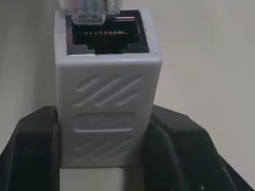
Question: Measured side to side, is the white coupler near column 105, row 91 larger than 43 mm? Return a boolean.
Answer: False

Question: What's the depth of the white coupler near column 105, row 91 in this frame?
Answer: 8.2 cm

